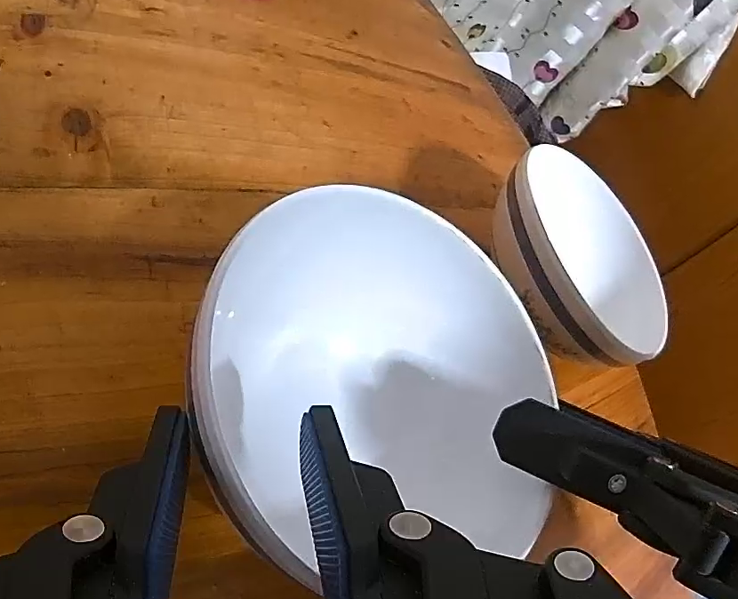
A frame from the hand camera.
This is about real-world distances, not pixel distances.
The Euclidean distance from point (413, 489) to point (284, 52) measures 9.1 in.
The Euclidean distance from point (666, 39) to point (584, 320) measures 30.6 in.
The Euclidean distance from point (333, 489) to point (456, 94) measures 13.2 in.
